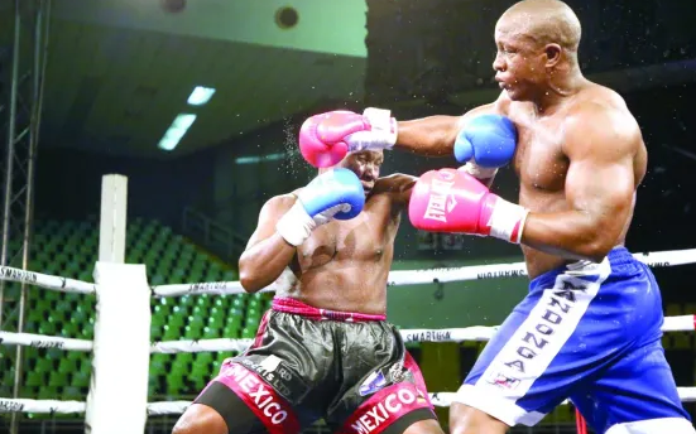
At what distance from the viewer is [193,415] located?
2105 millimetres

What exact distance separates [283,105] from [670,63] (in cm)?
535

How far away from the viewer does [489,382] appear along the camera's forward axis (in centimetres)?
172

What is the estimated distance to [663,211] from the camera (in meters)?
8.25

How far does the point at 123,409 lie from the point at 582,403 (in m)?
1.54

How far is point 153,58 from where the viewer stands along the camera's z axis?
1014cm

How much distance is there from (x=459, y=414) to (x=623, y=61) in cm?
665

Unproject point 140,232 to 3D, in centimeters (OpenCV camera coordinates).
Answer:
(-258, 20, 1116)

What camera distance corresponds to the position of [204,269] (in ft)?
35.3

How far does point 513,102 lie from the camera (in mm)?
2027

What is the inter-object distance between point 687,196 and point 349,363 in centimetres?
688

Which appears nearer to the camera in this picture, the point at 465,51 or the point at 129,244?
the point at 465,51

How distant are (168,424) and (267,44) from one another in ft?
15.6

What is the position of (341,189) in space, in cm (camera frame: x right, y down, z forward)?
(-1, -6, 206)

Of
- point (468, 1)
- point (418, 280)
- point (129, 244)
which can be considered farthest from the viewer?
point (129, 244)

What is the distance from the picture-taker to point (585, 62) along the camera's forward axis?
778 centimetres

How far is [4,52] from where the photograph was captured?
256 inches

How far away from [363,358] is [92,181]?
10650 millimetres

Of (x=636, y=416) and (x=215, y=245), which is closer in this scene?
(x=636, y=416)

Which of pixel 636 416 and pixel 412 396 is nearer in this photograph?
pixel 636 416

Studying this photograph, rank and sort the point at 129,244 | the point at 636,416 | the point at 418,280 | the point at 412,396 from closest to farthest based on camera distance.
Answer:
1. the point at 636,416
2. the point at 412,396
3. the point at 418,280
4. the point at 129,244

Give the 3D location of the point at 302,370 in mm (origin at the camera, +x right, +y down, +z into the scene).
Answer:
(-110, 372, 2168)

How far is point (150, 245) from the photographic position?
1100 cm
